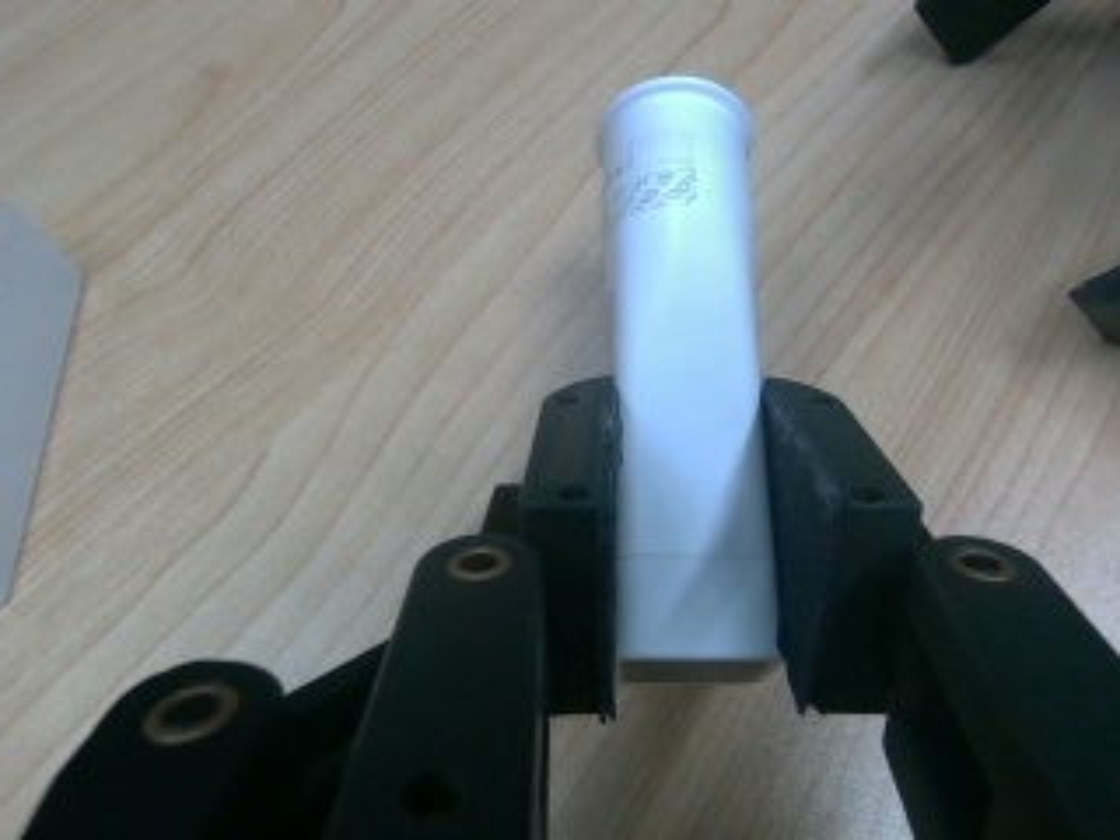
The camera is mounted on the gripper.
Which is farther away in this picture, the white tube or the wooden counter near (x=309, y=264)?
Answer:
wooden counter
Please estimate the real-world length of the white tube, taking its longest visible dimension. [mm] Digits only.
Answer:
75
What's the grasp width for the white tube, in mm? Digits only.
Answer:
18
